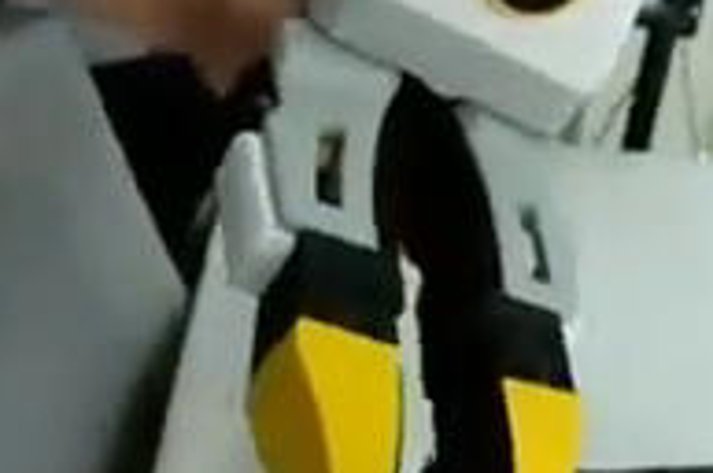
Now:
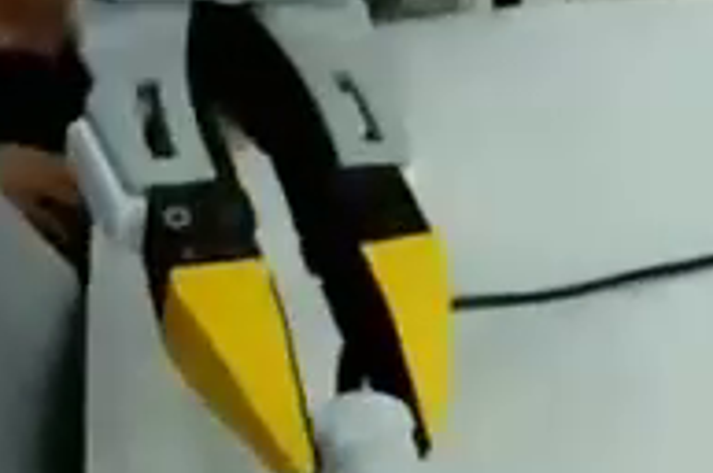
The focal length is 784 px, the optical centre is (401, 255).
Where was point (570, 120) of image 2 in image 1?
[685, 279]
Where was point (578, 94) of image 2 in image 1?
[696, 256]
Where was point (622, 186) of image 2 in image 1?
out of view
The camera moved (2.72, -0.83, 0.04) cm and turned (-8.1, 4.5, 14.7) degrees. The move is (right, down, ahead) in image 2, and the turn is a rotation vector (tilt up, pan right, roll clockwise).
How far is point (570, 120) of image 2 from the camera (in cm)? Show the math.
In image 1: (685, 279)
Lens distortion: too large to triangulate
Depth ≈ 50.8 cm
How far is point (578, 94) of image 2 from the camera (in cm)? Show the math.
In image 1: (696, 256)
Lens distortion: too large to triangulate
Depth ≈ 53.7 cm
